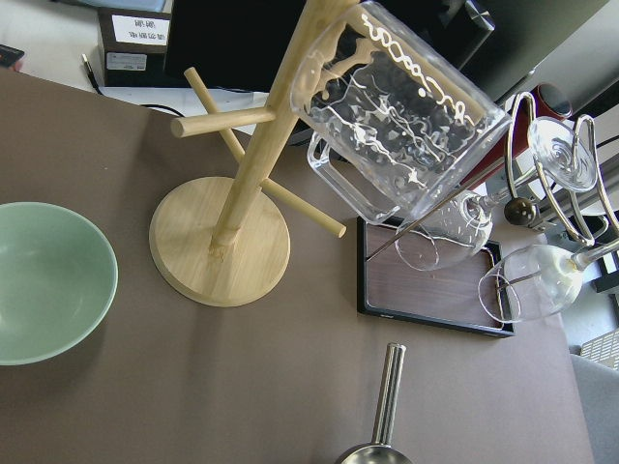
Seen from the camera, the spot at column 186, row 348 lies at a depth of 42.4 centimeters.
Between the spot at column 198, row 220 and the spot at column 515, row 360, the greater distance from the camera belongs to the spot at column 515, row 360.
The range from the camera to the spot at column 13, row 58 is 57.8 centimeters.
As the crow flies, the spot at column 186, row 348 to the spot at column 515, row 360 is 40.2 centimeters.
